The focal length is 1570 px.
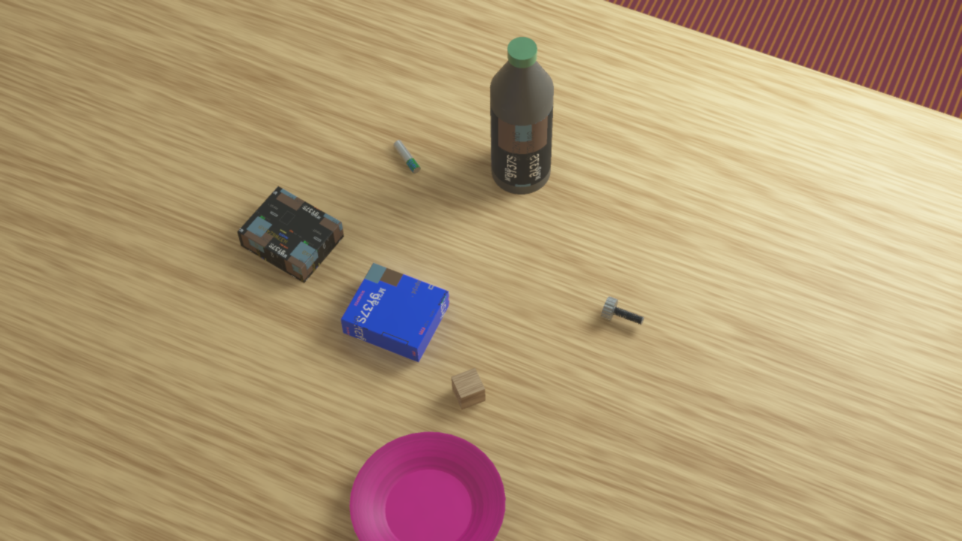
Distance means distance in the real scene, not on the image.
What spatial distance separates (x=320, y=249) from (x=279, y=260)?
4.5cm

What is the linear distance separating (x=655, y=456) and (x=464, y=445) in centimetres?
19.1

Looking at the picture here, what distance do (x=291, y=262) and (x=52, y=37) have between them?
45.9 cm

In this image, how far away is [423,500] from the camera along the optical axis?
5.026 feet

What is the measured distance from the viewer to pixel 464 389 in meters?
1.571

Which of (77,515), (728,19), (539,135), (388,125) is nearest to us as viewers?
(77,515)

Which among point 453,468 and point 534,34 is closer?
point 453,468

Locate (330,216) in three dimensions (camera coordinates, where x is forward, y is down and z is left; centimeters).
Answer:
(168.1, -5.8, 16.2)

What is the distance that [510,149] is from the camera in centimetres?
166.0

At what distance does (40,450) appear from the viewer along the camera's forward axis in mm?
1572

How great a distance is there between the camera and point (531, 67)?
1579 millimetres

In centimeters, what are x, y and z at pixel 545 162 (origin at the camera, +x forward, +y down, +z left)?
(169.8, -11.7, -7.0)

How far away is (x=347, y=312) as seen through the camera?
161.7cm

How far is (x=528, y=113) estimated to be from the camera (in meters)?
1.606

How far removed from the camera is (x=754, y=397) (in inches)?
62.64

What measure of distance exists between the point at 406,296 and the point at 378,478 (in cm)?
20.0

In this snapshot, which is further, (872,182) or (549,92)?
(872,182)
